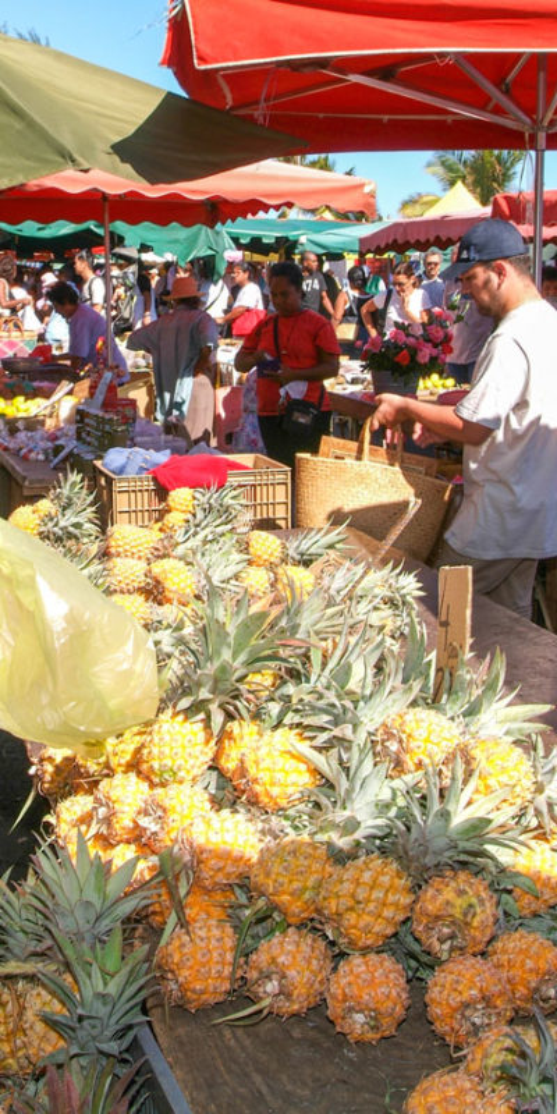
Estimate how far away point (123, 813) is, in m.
2.180
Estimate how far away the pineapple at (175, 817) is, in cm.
211.1
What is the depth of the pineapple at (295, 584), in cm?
323.8
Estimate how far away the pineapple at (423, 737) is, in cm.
207.4
